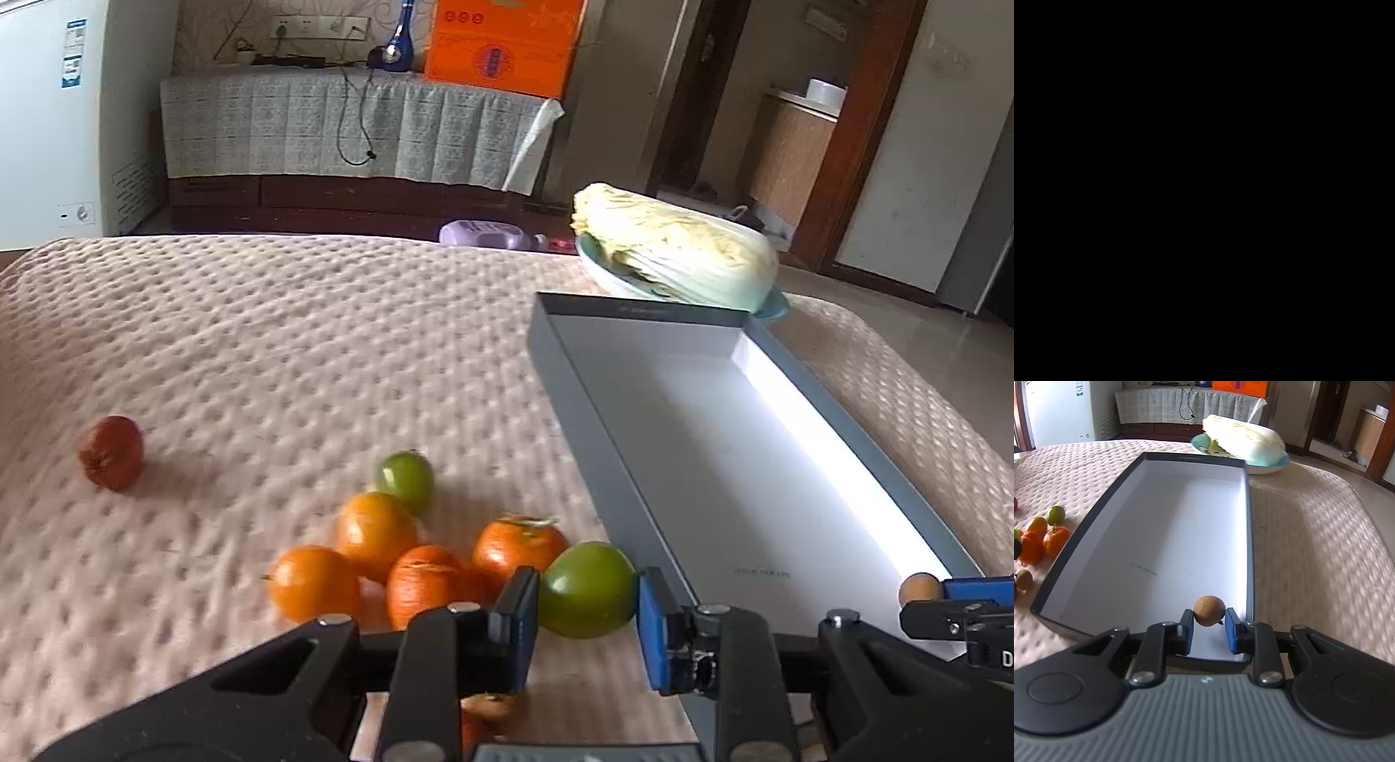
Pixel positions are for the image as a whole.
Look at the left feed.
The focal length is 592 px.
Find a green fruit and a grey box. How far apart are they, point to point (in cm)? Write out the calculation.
Green fruit: pixel (588, 601), depth: about 14.5 cm
Grey box: pixel (592, 423), depth: about 28.7 cm
Difference in the image plane: about 4.9 cm
Depth difference = 28.7 - 14.5 = 14.2 cm
Straight-line distance = sqrt(difference in the image plane^2 + depth difference^2) = sqrt(4.9^2 + 14.2^2) = 15.0 cm
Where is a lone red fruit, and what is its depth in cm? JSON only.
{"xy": [112, 452], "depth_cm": 19.9}
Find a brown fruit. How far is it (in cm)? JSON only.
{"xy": [919, 585], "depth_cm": 24.5}
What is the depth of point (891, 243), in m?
2.518
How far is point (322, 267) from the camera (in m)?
0.420
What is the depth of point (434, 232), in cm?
164.5
